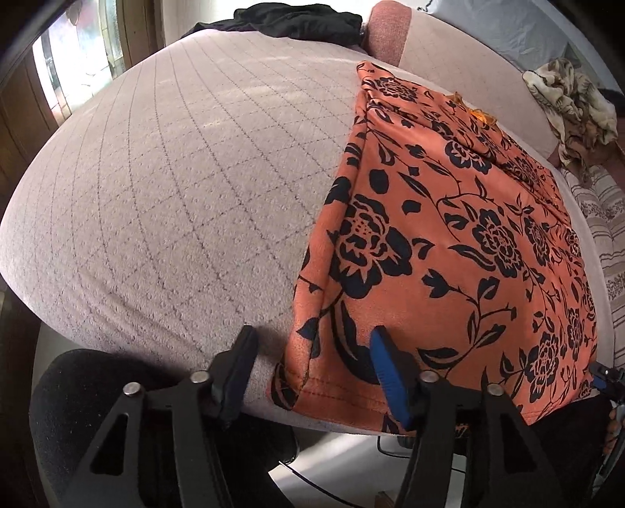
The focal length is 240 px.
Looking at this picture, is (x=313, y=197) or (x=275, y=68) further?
(x=275, y=68)

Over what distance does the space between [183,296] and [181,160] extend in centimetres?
10.8

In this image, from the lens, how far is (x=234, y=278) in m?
0.119

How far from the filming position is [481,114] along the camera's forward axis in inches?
12.50

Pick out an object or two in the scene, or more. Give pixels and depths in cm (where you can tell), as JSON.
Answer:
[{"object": "pink cushion", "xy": [390, 31]}, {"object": "orange floral garment", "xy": [449, 250], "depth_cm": 15.0}, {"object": "black garment", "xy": [289, 19]}]

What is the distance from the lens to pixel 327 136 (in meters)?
0.184

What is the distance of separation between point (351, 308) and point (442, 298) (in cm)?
6.3

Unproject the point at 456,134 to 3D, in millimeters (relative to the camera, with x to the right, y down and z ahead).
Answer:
(175, -163, 221)

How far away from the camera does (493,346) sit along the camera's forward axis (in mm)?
127

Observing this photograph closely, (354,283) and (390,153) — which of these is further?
(390,153)

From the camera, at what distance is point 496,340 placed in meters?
0.129

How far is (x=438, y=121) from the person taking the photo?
22.4 centimetres

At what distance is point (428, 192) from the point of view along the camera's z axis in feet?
0.572

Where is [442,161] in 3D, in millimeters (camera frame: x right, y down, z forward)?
(129, -106, 196)

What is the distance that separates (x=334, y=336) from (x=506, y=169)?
1.135 ft

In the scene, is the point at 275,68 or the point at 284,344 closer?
the point at 284,344

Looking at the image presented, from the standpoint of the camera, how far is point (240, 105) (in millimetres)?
190

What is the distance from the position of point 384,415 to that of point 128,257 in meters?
0.168
